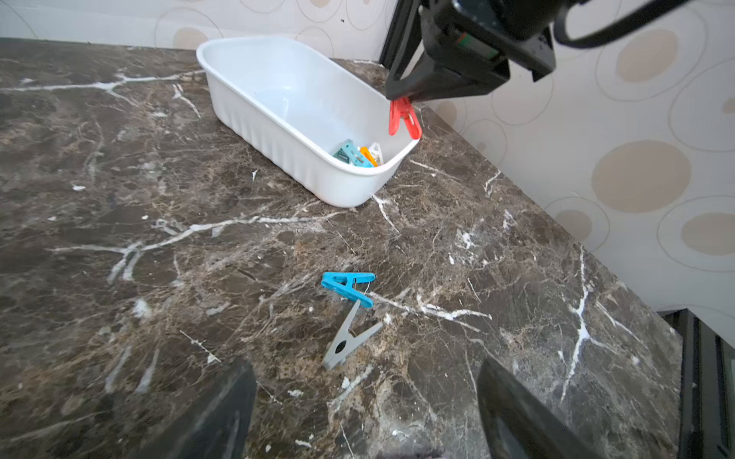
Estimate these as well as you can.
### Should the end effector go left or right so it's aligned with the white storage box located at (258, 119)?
I'd say left.

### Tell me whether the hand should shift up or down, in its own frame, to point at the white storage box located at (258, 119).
It's up in the gripper's frame.

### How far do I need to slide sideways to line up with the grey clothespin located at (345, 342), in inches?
Should be 0.6 inches to the left.

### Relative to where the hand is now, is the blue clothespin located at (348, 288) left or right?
I'm going with left.

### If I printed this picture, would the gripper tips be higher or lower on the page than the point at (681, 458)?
In the picture, the gripper tips appear higher than the point at (681, 458).

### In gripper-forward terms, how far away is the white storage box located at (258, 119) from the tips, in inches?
About 8.4 inches, forward only.

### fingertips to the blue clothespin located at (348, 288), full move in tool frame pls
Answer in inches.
Move 0.6 inches to the left, 2.3 inches down and 4.6 inches forward.

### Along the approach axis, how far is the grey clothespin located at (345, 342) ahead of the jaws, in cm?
7.7 centimeters along the approach axis.

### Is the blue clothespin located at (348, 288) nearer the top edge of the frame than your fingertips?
Yep.

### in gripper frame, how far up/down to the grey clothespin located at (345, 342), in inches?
It's 2.9 inches down in the gripper's frame.

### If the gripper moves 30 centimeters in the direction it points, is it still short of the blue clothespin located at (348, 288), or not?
Nope

